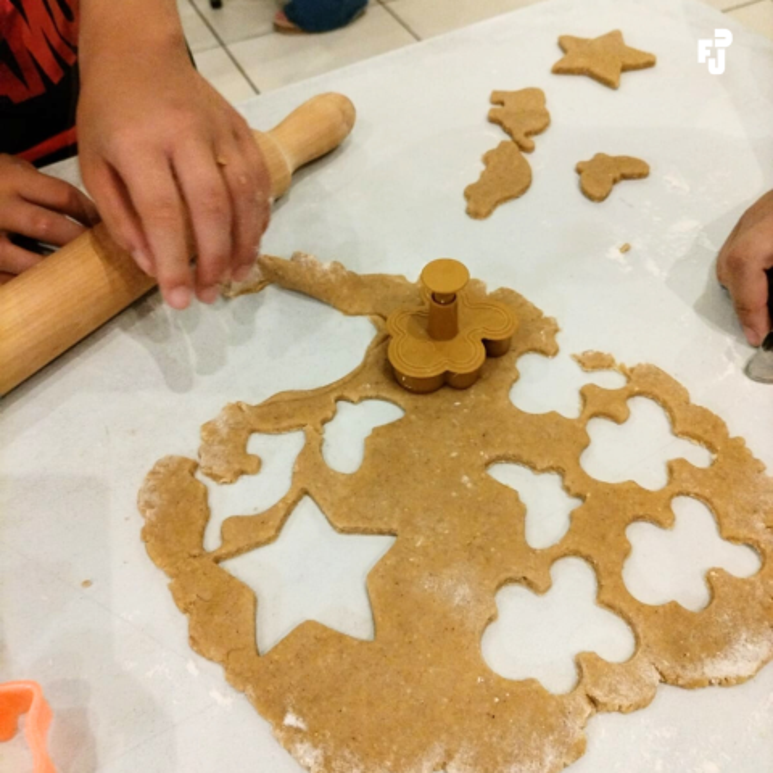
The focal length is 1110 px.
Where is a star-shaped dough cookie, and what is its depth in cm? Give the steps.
Location: (601, 58)
Opposite edges: (559, 60), (656, 60)
Apparent size = 656 - 559 = 97 px
True size ≈ 6.3 cm
Depth = focal length · true size / apparent size = 1110 · 6.3 / 97 = 72.1 cm
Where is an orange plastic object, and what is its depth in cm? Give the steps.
Location: (446, 332)
Opposite edges: (405, 387), (487, 298)
Apparent size = √((487 - 405)² + (387 - 298)²) = 121 px
True size ≈ 5.9 cm
Depth = focal length · true size / apparent size = 1110 · 5.9 / 121 = 54.1 cm
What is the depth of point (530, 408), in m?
0.55
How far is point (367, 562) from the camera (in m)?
0.51
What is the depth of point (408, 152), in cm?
67.7
